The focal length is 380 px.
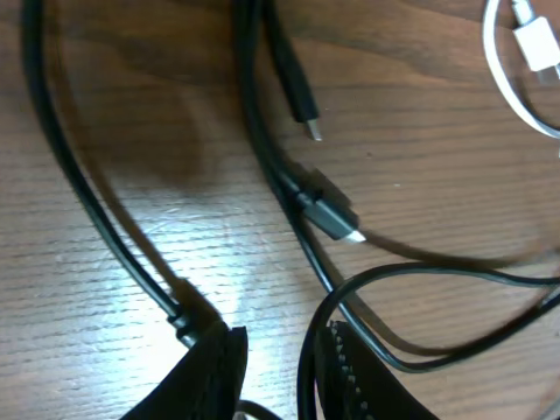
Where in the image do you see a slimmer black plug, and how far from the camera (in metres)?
[302, 111], 0.124 metres

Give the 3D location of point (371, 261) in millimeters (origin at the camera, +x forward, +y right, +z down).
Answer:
(155, 38, 21)

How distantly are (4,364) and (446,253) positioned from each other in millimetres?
174

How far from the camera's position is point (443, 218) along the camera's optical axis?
157 mm

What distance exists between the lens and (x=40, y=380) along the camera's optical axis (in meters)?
0.135

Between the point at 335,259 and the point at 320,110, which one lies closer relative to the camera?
the point at 320,110

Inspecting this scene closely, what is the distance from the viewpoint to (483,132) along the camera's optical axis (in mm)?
148

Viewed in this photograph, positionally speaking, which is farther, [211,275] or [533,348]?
[533,348]

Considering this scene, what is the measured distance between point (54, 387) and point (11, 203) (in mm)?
71

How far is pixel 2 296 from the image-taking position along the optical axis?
0.122 m

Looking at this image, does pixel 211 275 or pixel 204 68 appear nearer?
pixel 204 68

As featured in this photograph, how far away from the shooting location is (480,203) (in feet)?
0.523

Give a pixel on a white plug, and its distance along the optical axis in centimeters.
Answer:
(538, 47), 13.7 centimeters

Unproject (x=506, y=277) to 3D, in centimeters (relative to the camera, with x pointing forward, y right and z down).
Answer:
(17.6, 10.7, 3.2)

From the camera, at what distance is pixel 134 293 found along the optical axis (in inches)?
5.25

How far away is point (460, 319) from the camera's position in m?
0.179

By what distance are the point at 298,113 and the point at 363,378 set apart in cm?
8.6

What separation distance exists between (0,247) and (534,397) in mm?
273

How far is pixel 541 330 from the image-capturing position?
0.198 meters
